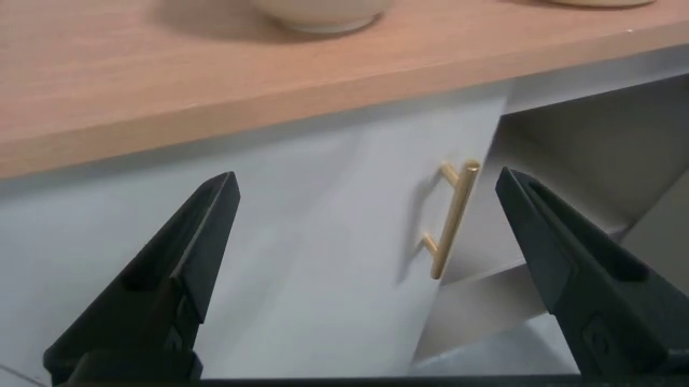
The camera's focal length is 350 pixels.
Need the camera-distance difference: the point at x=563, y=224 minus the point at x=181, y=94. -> -66 millimetres
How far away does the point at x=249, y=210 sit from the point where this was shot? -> 233 millimetres
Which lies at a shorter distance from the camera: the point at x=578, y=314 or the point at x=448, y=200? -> the point at x=578, y=314
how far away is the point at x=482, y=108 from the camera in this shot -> 242 millimetres
